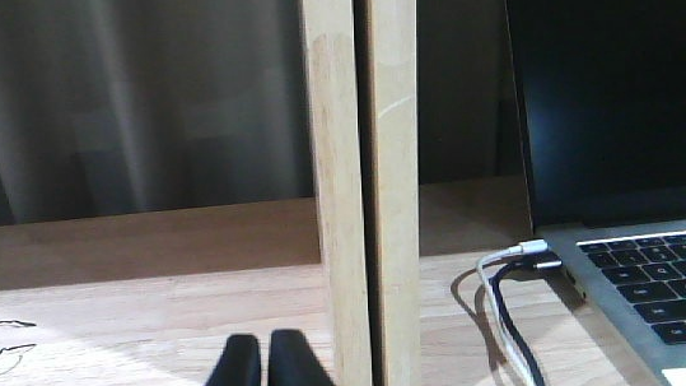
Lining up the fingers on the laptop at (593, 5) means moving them 0.24 metres to the right and 0.05 metres up.
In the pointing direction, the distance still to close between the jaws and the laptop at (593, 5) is 0.37 metres.
